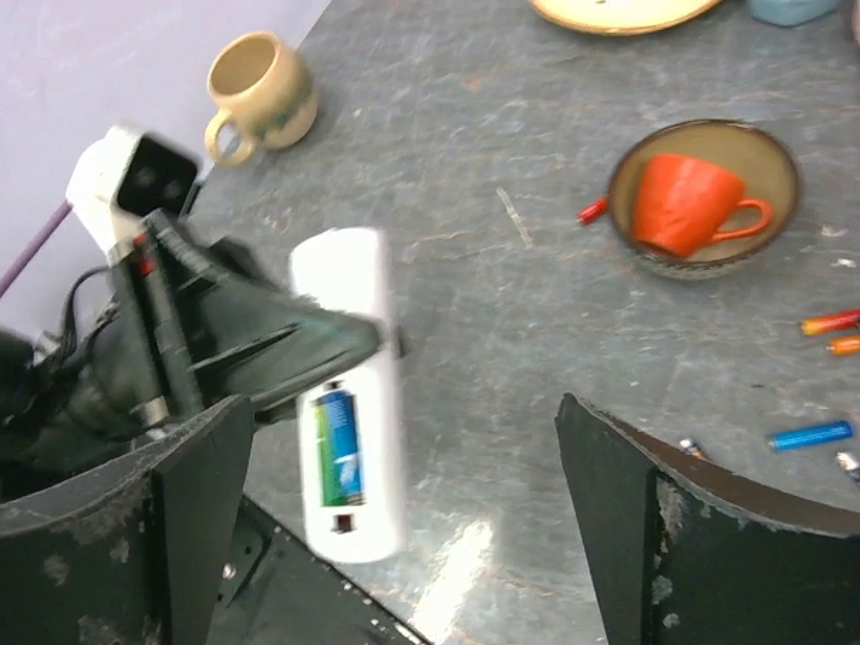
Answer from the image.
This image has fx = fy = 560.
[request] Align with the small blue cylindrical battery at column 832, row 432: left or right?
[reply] right
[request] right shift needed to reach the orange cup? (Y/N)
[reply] Y.
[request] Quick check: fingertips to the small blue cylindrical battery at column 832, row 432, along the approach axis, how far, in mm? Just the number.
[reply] 78
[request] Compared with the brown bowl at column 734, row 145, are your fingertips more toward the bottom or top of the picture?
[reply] Bottom.
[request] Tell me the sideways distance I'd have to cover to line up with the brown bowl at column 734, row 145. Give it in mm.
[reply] 218 to the right
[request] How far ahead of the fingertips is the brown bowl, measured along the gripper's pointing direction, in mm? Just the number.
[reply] 246
